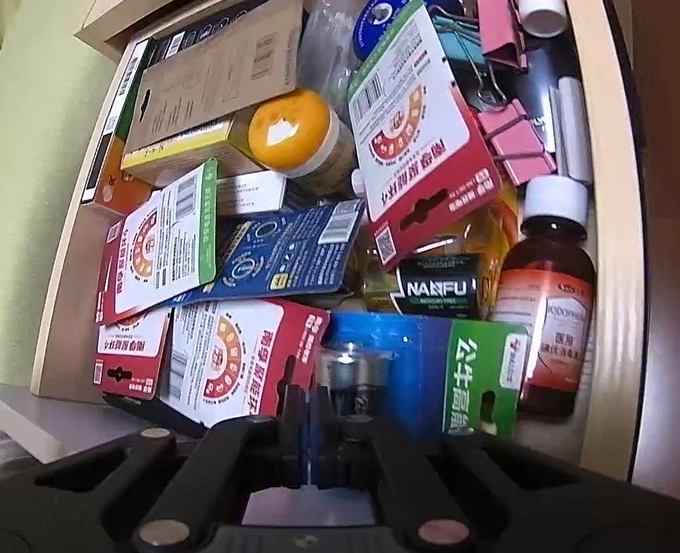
Roughly how far is pixel (607, 96) from the blue-and-green blister pack at (444, 370) in the actual scene?
Options: 8in | 5in | 3in
5in
How far away from the viewer does pixel (367, 146) sit?
Options: 10in | 6in | 3in
10in
What's the camera depth reading for the orange-lidded jar at (291, 130)?
Options: 9in | 20in | 4in
9in
quick check: the blue-and-green blister pack at (444, 370) or pixel (607, 96) closer to cam?
Options: pixel (607, 96) | the blue-and-green blister pack at (444, 370)
pixel (607, 96)
Pixel (410, 374) and pixel (264, 439): which is further from the camera?
Options: pixel (410, 374) | pixel (264, 439)
pixel (410, 374)
